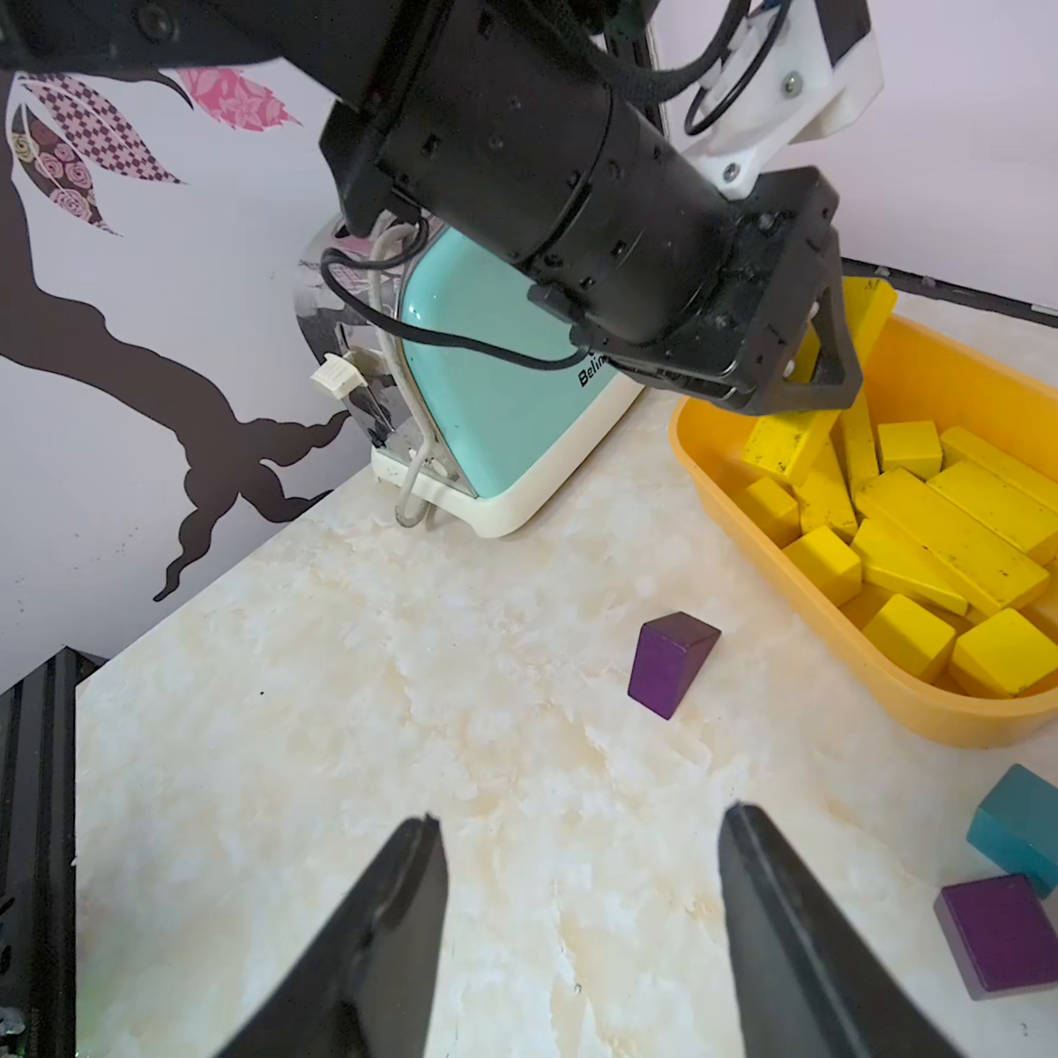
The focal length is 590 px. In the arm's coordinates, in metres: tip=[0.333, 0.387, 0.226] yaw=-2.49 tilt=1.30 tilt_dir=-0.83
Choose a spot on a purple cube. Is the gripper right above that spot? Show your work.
Purple cube: at (1005, 945)
Where the gripper would land: (741, 1050)
Error right in the picture: about 0.098 m
Error up in the picture: about 0.020 m
Picture right, in the arm's axes = (cos(yaw), sin(yaw)) = (cos(-2.49), sin(-2.49)) = (-0.795, -0.606)
Picture up, in the arm's axes = (-sin(yaw), cos(yaw)) = (0.606, -0.795)
Move = error right * picture right + error up * picture up = 0.098 * (-0.795, -0.606) + 0.020 * (0.606, -0.795) = (-0.066, -0.075) m
New position = tip + move = (0.333, 0.387) + (-0.066, -0.075) = (0.267, 0.312) m
Length of the move = sqrt((-0.066)^2 + (-0.075)^2) = 0.100 m
Lined up (within 0.02 m)? 0.100 >= 0.02, so no
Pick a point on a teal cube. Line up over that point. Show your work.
Teal cube: at (1029, 828)
Where the gripper would land: (741, 1050)
Error right in the picture: about 0.120 m
Error up in the picture: about 0.052 m
Picture right, in the arm's axes = (cos(yaw), sin(yaw)) = (cos(-2.49), sin(-2.49)) = (-0.795, -0.606)
Picture up, in the arm's axes = (-sin(yaw), cos(yaw)) = (0.606, -0.795)
Move = error right * picture right + error up * picture up = 0.120 * (-0.795, -0.606) + 0.052 * (0.606, -0.795) = (-0.064, -0.114) m
New position = tip + move = (0.333, 0.387) + (-0.064, -0.114) = (0.269, 0.273) m
Length of the move = sqrt((-0.064)^2 + (-0.114)^2) = 0.131 m
Already lined up (within 0.02 m)? 0.131 >= 0.02, so no
